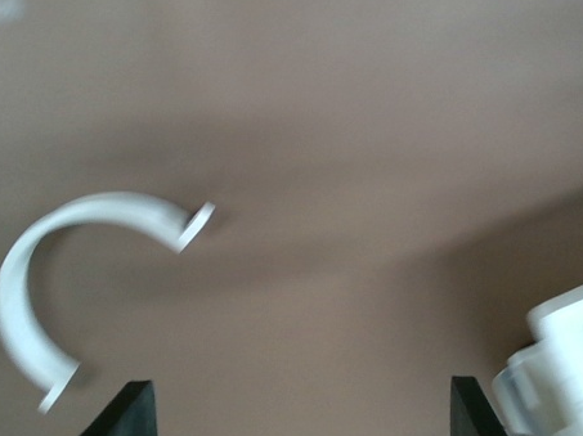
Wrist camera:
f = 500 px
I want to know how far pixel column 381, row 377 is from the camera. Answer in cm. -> 42.2 centimetres
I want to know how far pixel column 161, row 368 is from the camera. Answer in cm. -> 41.8 centimetres
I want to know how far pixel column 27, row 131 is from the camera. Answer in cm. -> 35.9 centimetres
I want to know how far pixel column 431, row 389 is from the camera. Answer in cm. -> 42.6 centimetres
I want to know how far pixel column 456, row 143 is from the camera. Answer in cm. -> 35.8 centimetres
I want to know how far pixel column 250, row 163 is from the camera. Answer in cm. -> 36.4 centimetres
